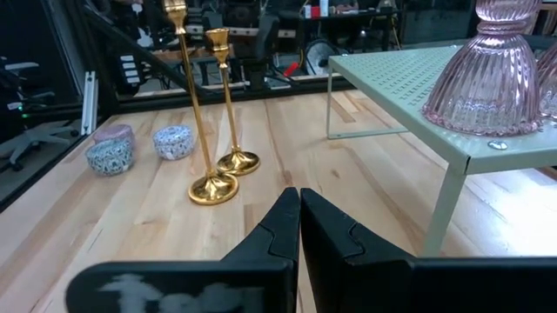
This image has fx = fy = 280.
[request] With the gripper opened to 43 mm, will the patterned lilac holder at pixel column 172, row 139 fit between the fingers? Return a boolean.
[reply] False
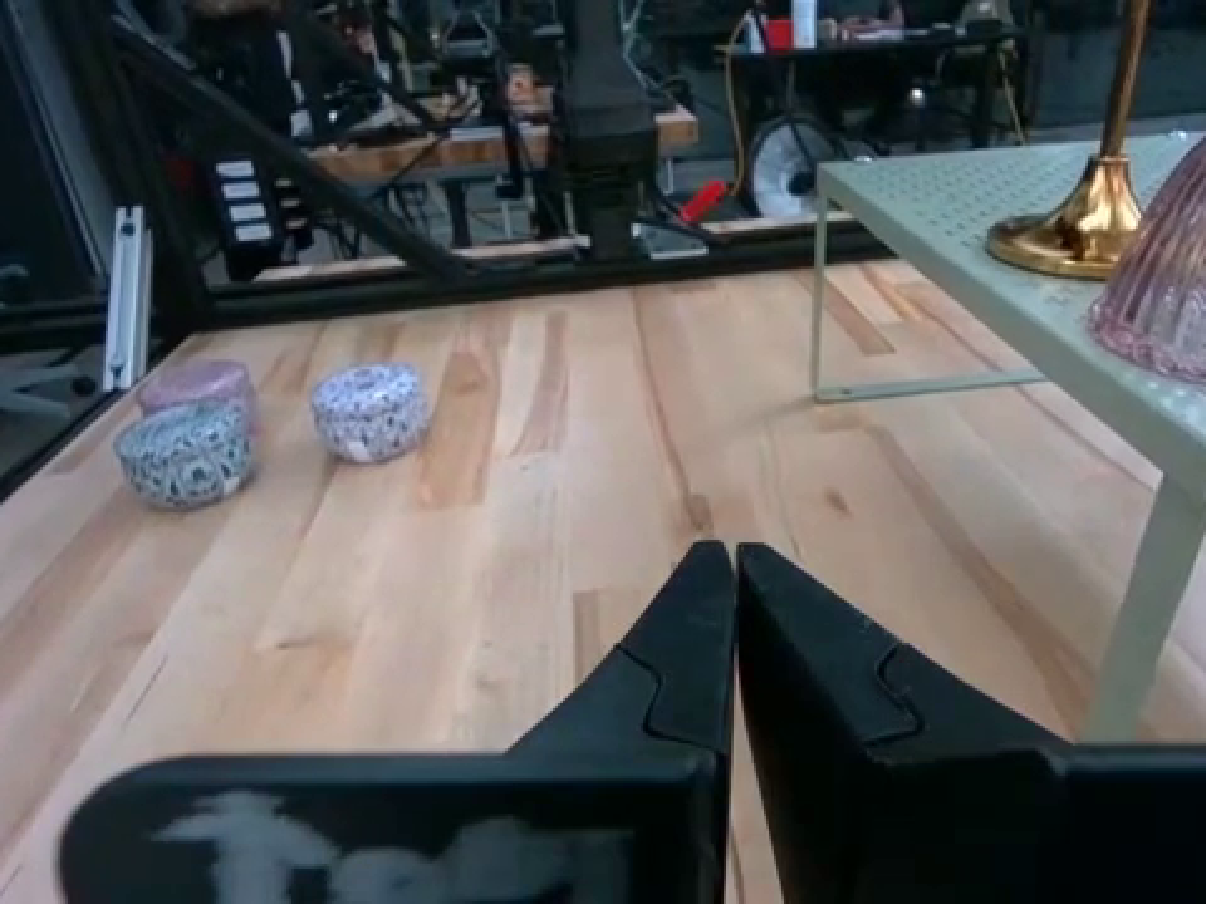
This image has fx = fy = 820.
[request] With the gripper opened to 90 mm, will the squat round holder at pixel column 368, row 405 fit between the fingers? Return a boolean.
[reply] True
